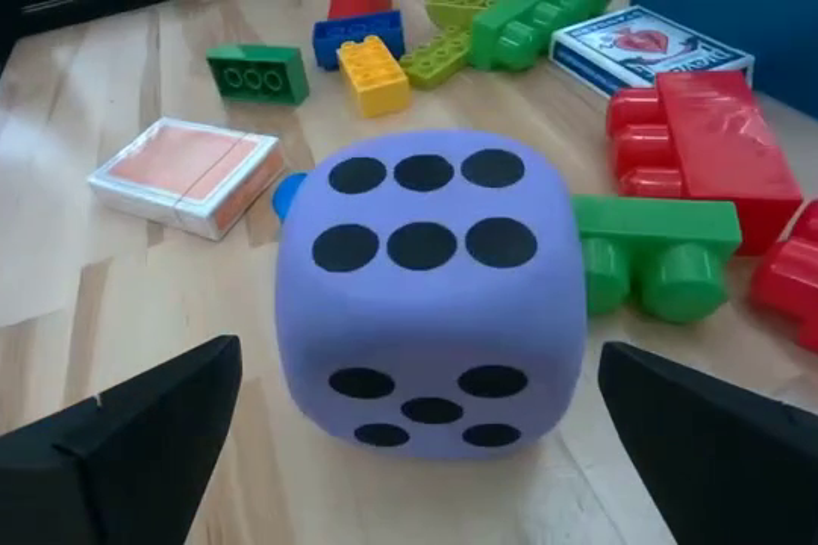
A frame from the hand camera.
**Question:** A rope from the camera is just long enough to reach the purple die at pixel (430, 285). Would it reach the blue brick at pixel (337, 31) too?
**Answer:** No

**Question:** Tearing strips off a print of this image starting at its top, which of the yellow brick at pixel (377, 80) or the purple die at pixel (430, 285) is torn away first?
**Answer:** The yellow brick

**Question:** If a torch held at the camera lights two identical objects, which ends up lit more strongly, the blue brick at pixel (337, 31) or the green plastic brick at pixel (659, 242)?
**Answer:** The green plastic brick

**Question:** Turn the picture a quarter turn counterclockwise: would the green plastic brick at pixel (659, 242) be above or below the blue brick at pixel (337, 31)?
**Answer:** Above

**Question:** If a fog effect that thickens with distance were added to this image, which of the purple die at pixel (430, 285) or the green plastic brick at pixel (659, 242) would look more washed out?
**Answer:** The green plastic brick

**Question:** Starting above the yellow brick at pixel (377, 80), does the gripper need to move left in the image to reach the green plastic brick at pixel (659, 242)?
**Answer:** No

